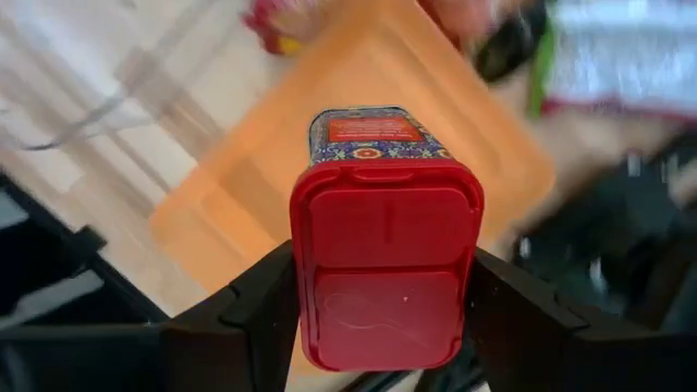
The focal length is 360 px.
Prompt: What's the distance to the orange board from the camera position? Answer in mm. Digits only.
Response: 293

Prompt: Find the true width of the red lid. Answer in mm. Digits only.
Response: 43

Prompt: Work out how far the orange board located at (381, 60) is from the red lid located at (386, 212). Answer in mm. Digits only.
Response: 242

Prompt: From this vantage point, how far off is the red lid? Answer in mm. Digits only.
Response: 82

